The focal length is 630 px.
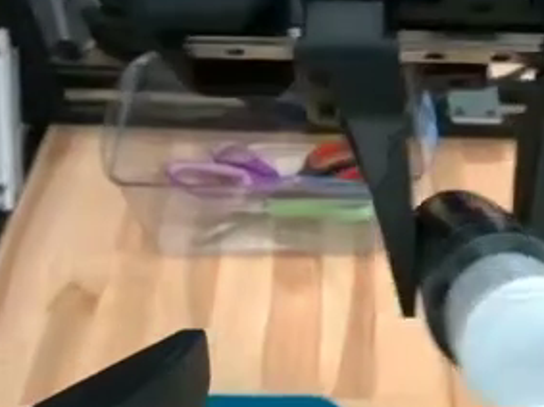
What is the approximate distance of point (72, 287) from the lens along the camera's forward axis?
1.743ft

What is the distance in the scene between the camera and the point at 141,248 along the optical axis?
553mm

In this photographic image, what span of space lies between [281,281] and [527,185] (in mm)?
355

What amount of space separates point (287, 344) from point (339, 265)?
0.09 m

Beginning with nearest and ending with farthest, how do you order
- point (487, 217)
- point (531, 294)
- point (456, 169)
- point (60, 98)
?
point (531, 294) → point (487, 217) → point (456, 169) → point (60, 98)

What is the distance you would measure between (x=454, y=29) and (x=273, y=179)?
1.315 feet

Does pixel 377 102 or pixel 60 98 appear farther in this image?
pixel 60 98

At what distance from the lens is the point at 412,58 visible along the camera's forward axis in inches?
7.63

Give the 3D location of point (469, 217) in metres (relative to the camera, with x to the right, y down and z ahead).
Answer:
(0.052, 0.004, 0.158)

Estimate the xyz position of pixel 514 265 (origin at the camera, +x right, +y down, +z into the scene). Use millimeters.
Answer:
(48, 12, 117)

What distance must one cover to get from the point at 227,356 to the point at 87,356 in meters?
0.10

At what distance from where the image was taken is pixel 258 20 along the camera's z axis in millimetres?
170

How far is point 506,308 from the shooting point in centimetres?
10.4

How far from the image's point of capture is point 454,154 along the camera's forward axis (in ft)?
1.98

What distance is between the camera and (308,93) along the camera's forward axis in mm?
186

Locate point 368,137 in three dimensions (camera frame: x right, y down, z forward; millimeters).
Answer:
(27, -18, 174)

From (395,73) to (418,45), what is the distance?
2.5 centimetres

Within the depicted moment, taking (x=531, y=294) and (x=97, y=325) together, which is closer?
(x=531, y=294)

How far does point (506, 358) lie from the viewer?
107 millimetres

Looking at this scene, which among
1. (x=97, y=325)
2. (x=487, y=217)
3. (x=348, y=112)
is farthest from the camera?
(x=97, y=325)

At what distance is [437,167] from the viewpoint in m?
0.59

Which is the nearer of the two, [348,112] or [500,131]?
[348,112]

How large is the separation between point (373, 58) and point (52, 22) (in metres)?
0.53
